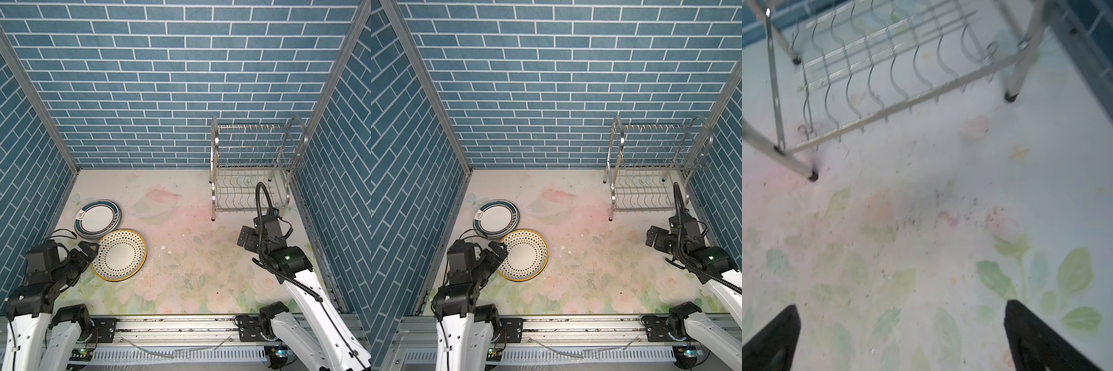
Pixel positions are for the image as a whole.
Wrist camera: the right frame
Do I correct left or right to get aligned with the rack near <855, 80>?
Left
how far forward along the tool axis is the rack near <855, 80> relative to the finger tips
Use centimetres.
33.9 cm
